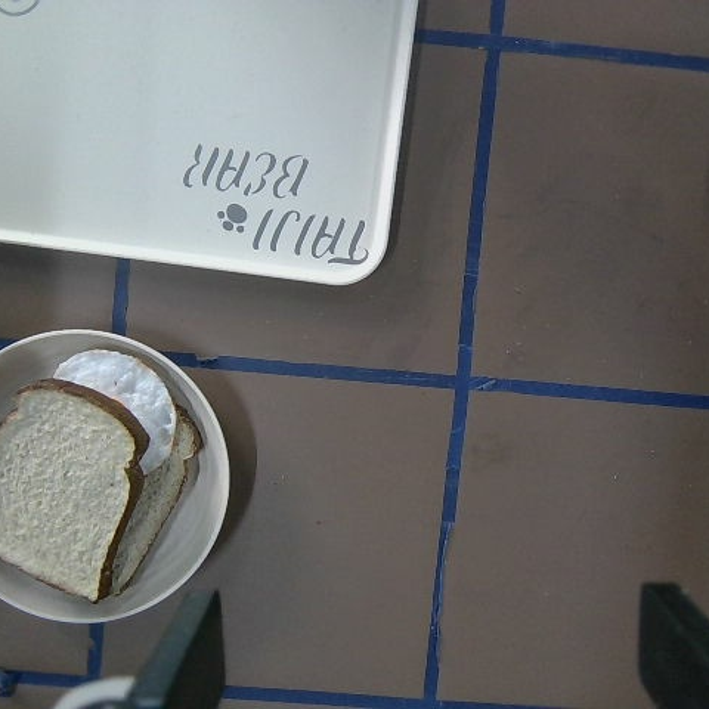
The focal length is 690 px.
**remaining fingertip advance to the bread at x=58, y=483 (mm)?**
280 millimetres

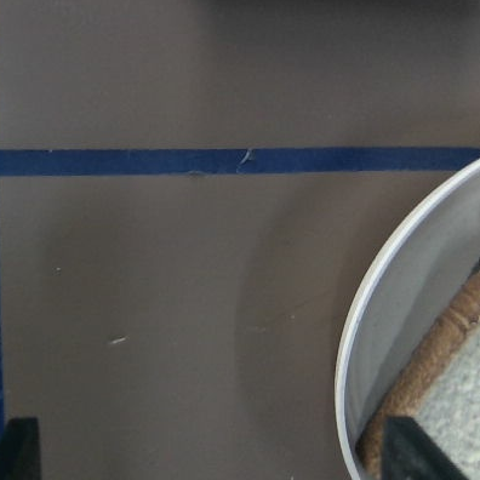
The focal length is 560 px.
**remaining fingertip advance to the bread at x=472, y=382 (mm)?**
71 millimetres

